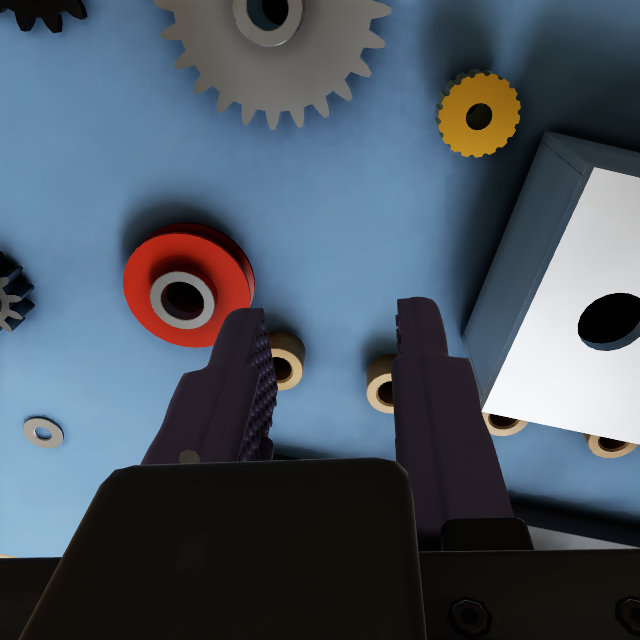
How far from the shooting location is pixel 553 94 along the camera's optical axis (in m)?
0.211

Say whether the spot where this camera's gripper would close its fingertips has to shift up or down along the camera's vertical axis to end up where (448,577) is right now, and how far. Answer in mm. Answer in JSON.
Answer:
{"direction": "down", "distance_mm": 23}

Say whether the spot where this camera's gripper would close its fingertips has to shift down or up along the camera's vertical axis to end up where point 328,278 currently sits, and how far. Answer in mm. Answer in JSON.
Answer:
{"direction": "up", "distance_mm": 26}

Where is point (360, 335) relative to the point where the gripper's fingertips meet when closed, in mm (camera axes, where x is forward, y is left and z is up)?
(111, -15, 0)

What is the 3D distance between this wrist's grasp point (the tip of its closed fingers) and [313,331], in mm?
111

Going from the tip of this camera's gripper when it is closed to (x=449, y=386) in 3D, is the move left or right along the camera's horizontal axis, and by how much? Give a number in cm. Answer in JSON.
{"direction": "right", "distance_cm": 2.2}

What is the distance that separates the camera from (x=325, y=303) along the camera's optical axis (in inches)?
10.28

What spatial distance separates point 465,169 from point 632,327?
0.361 feet

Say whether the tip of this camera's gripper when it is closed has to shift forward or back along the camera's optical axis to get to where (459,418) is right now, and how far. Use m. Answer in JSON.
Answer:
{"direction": "back", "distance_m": 0.053}

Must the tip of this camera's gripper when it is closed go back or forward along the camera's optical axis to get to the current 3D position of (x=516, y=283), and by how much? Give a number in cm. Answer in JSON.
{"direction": "forward", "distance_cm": 5.5}

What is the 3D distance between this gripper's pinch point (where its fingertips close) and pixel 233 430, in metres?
0.054

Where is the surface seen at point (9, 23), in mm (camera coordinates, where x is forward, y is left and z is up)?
(210, 115, 110)

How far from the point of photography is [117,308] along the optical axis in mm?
269

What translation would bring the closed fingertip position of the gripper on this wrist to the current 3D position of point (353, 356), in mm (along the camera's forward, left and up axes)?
(117, -12, -11)

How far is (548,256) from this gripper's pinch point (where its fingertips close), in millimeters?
85

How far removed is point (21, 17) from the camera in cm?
20.5

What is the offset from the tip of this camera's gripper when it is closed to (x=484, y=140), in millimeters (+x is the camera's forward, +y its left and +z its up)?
(35, -52, 69)

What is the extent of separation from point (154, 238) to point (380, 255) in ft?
0.316

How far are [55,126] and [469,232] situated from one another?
0.575 feet

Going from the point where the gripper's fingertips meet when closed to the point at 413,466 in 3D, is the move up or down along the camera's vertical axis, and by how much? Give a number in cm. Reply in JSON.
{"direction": "down", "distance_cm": 1.8}
